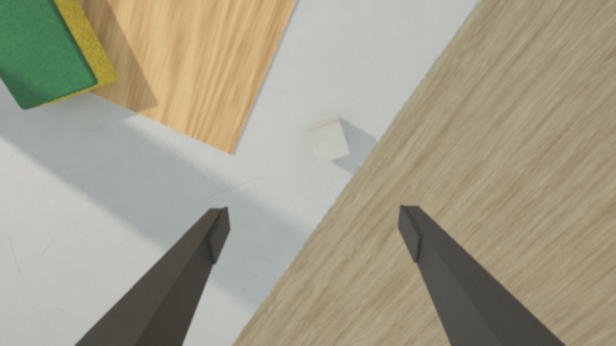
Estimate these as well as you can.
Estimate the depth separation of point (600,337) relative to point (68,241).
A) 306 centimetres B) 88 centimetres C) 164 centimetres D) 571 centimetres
B
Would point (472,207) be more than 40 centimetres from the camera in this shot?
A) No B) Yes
B
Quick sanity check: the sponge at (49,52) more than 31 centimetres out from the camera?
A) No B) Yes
A
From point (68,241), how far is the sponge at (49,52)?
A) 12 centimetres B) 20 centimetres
B
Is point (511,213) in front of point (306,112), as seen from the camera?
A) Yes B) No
B
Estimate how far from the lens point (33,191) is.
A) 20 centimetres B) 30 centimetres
B
